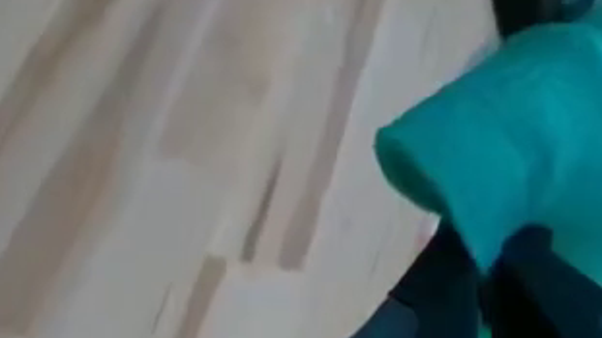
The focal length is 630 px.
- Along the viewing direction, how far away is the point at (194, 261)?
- Approx. 10.9 inches.
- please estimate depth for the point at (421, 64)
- Approx. 11.6 inches.
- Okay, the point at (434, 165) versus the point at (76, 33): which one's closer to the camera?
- The point at (434, 165).
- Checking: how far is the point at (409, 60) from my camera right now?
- Approx. 11.7 inches.
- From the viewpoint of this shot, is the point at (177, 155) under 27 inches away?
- Yep.
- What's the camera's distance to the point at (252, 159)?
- Approx. 11.5 inches.
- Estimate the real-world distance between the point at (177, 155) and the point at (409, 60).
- Approx. 4.6 inches.
